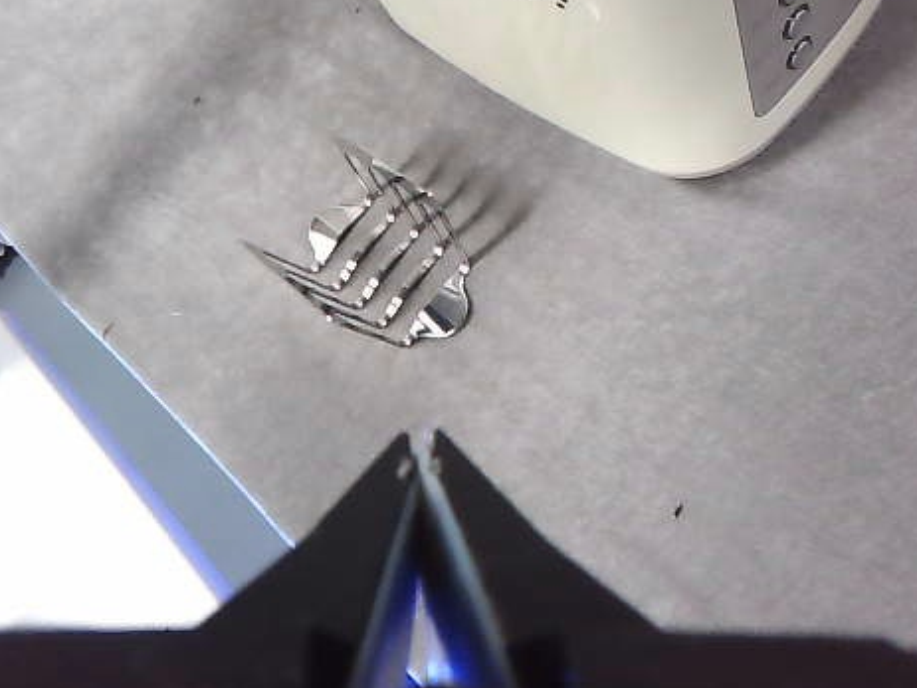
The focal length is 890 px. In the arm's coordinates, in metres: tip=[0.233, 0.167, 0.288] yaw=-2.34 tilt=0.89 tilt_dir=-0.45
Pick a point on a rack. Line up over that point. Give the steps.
Rack: at (387, 256)
Going straight down, the gripper lands at: (668, 648)
Gap right in the picture: about -0.126 m
Gap up in the picture: about 0.197 m
Picture right, in the arm's axes = (cos(yaw), sin(yaw)) = (cos(-2.34), sin(-2.34)) = (-0.696, -0.718)
Picture up, in the arm's axes = (-sin(yaw), cos(yaw)) = (0.718, -0.696)
Move = gap right * picture right + gap up * picture up = -0.126 * (-0.696, -0.718) + 0.197 * (0.718, -0.696) = (0.229, -0.047) m
Goal = tip + move = (0.233, 0.167) + (0.229, -0.047) = (0.462, 0.120) m
Length of the move = sqrt(0.229^2 + (-0.047)^2) = 0.234 m
Already lined up (within 0.02 m)? 0.234 >= 0.02, so no
